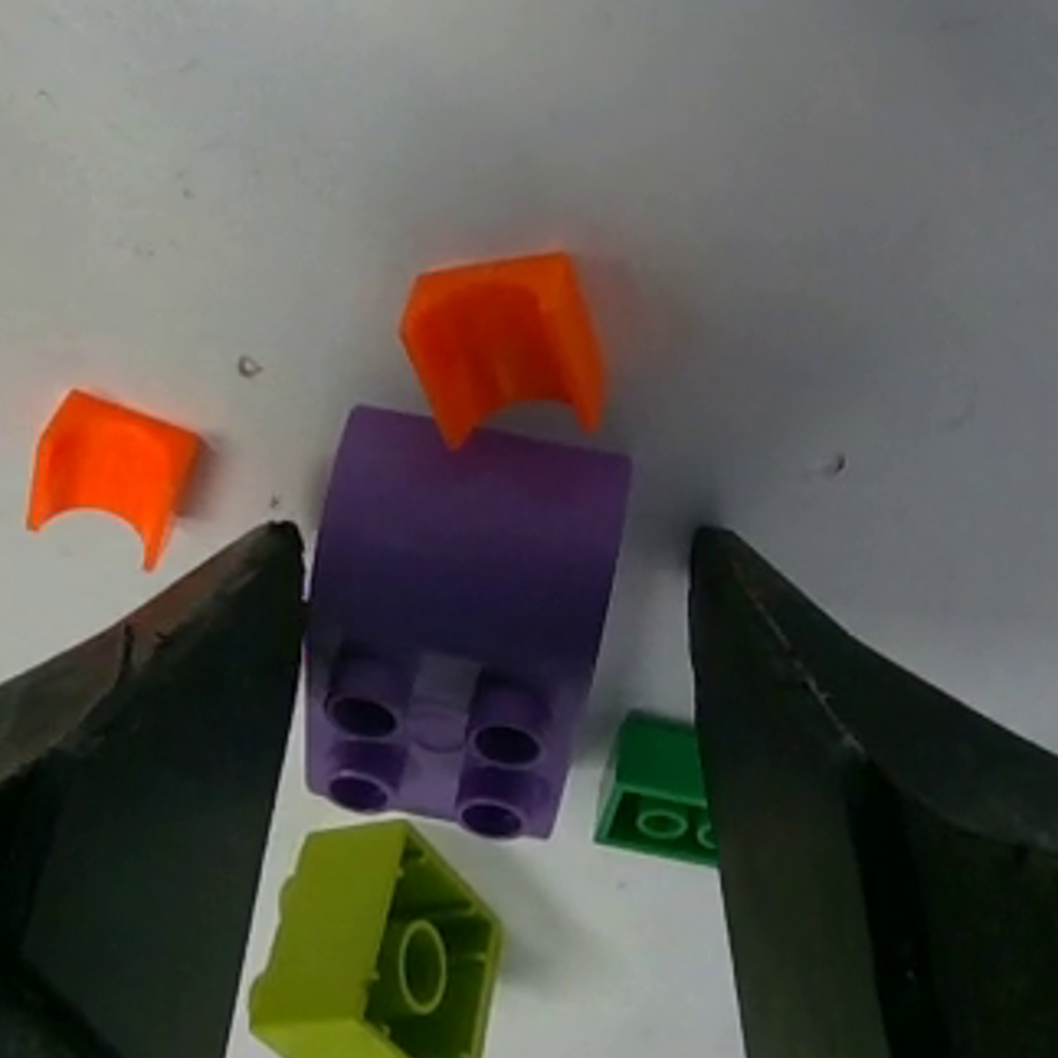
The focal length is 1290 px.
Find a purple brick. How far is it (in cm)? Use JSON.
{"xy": [463, 561], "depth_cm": 13.5}
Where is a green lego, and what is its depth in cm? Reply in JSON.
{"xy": [375, 987], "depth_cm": 18.9}
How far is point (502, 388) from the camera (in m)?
0.131
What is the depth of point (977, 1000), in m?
0.054
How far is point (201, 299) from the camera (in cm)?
13.4
